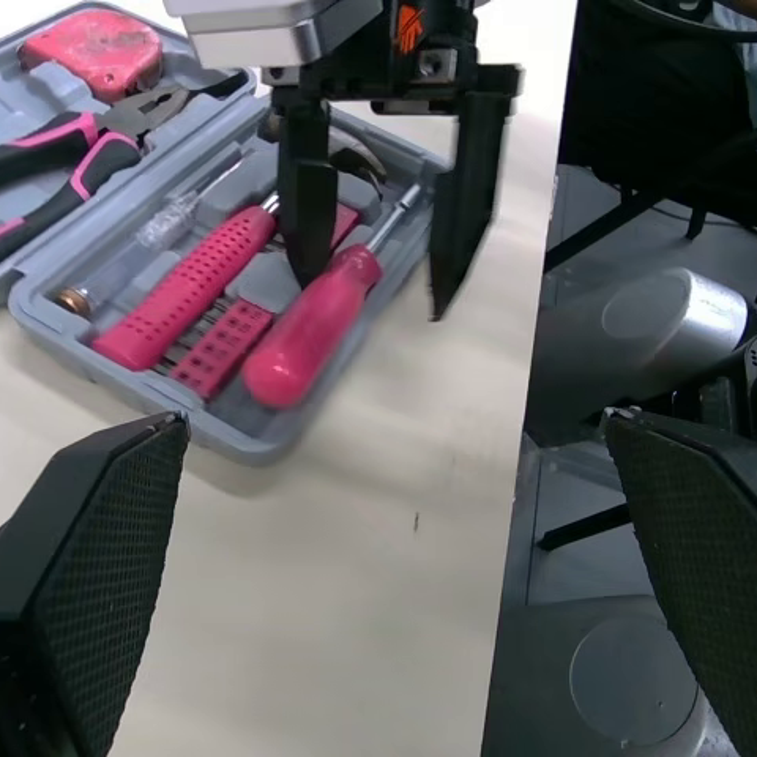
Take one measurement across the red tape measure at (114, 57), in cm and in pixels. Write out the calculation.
Actual size ≈ 6.2 cm
Opposite edges: (44, 28), (158, 76)
Size in pixels = √((158 - 44)² + (76 - 28)²) = 124 px
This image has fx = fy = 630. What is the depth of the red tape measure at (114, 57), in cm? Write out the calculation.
Distance from the camera = focal length · actual size / size in pixels = 630 · 6.2 / 124 = 31.5 cm
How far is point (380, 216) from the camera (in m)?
0.299
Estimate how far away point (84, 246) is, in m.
0.245
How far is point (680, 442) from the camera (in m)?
0.082
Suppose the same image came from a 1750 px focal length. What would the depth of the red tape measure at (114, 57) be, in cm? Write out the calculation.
Distance from the camera = focal length · actual size / size in pixels = 1750 · 6.2 / 124 = 87.5 cm
